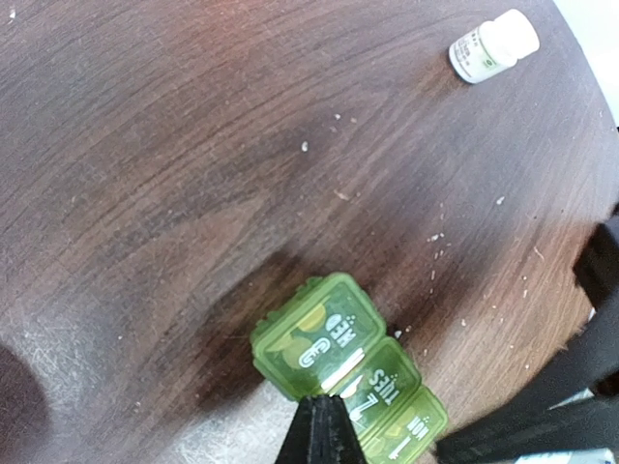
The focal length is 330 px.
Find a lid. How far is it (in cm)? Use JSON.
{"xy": [310, 343], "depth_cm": 9.7}
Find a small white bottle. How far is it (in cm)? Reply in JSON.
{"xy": [493, 47], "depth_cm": 13.7}
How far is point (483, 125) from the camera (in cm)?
17.2
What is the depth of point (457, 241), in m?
0.16
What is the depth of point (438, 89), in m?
0.16
